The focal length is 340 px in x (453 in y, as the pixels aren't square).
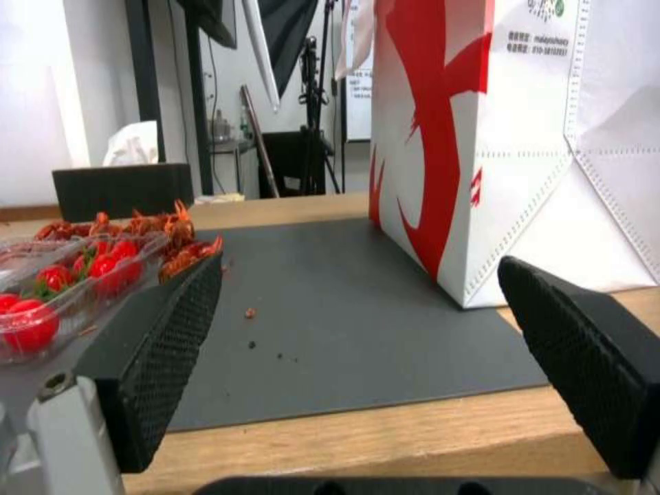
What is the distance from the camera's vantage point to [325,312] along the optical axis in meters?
0.29

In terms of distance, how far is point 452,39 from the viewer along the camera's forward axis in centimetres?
26.6

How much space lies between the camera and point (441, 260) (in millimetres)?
306

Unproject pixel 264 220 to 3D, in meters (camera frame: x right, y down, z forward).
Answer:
(-0.123, -0.040, 0.601)

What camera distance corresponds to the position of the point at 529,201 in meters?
0.27

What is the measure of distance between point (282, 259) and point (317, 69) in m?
2.24

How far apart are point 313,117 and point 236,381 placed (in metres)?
2.05

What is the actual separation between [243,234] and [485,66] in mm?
383

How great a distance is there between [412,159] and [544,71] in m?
0.13

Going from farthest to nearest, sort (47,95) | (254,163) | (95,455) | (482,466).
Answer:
(254,163) > (47,95) > (482,466) > (95,455)

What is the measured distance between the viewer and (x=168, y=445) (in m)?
0.17

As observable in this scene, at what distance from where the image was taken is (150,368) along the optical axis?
0.251 ft

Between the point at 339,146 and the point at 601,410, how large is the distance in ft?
8.68

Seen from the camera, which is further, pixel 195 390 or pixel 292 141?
pixel 292 141

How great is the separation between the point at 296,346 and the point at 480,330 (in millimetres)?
138

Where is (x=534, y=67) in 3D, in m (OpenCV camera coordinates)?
(0.150, -0.102, 0.246)

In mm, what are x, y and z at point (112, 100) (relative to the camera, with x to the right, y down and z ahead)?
(-567, -290, 845)

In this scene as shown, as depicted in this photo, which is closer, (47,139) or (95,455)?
(95,455)

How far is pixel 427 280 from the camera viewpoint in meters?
0.33

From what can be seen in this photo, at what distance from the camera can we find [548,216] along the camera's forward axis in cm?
27.0

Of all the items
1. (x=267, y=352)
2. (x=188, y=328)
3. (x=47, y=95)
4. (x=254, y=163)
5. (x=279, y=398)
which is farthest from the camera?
(x=254, y=163)

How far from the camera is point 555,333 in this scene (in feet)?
0.31

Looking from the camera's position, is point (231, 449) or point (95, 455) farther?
point (231, 449)
